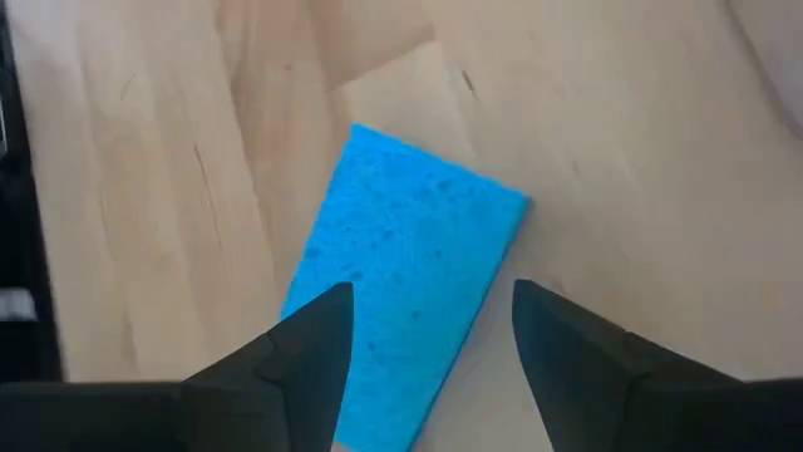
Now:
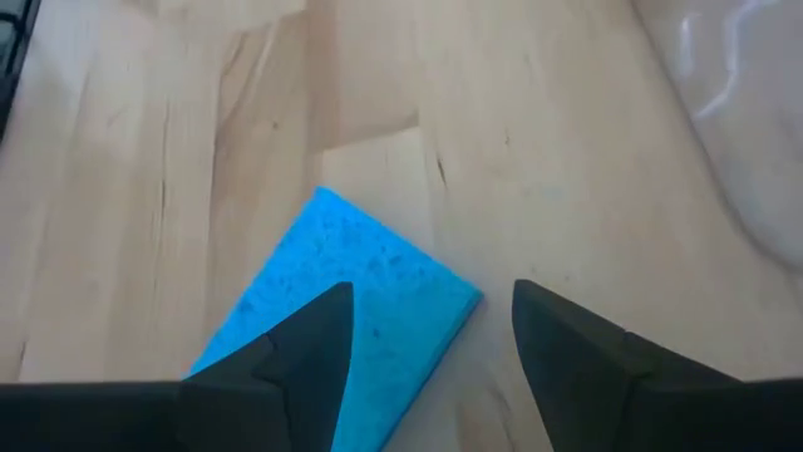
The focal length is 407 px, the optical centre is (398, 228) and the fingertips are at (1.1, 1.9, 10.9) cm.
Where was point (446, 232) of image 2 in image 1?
[485, 143]
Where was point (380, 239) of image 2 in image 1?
[424, 166]
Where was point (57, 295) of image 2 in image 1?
[137, 273]
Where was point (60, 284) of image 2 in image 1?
[136, 262]
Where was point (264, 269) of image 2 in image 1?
[320, 215]
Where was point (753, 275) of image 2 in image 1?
out of view
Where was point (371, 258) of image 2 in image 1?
[419, 186]
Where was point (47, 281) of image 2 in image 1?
[123, 262]
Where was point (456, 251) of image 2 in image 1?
[498, 160]
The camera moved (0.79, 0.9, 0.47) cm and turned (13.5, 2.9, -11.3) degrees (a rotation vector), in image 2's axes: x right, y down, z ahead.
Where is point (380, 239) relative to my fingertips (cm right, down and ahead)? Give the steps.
In image 1: (424, 166)
Lens distortion: small
With the camera's turn undone = (424, 166) rotated by (-13.5, -2.9, 11.3) degrees = (405, 266)
Parallax in y = 266 - 239 = 27 px
Pixels from centre = 266 - 228 = 38 px
Depth = (focal length · move down - pixels from centre · move ahead) / parallax = (407 · 0.9 - 38 · 0.47) / 27 = (366.3 - 17.86) / 27 = 348.44 / 27 = 12.9 cm
Right of the camera = (x - centre x) · depth / focal length = (380 - 398) · 12.9 / 407 = -0.6 cm
Down from the camera = (y - centre y) · depth / focal length = (239 - 228) · 12.9 / 407 = 0.3 cm
Offset = (right, down, depth) - fingertips = (-0.6, 0.3, 12.9) - (1.1, 1.9, 10.9) = (-1.7, -1.6, 2.0) cm
If I closed now, would that point be between the fingertips? no
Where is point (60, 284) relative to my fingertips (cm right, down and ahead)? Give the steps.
In image 1: (136, 262)
Lens distortion: small, but the shift is too small to rely on once the turn is undone
Estimated depth ≈ 18.1 cm
Right of the camera ≈ -15.2 cm
Down from the camera ≈ 2.5 cm
Offset = (right, down, depth) - fingertips = (-15.2, 2.5, 18.1) - (1.1, 1.9, 10.9) = (-16.3, 0.6, 7.2) cm
If I closed now, would that point be between the fingertips? no
